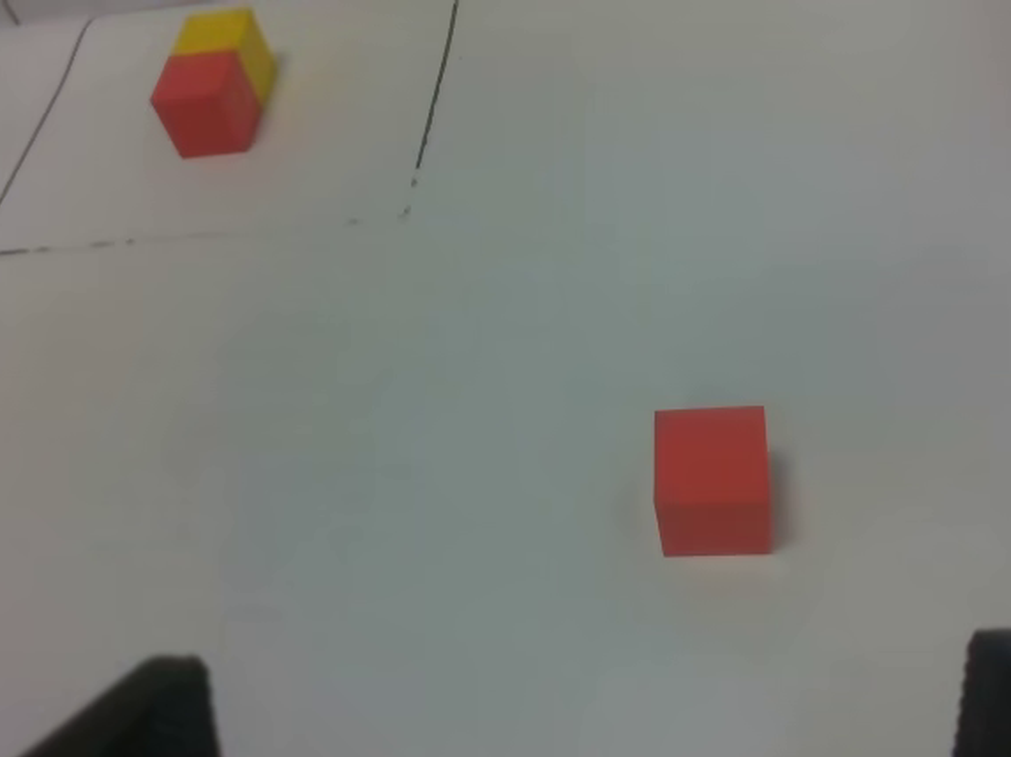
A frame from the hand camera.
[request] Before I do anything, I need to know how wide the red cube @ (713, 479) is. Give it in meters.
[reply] I'd put it at 0.040 meters.
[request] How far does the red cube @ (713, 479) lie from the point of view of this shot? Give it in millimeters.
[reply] Roughly 373 millimeters.
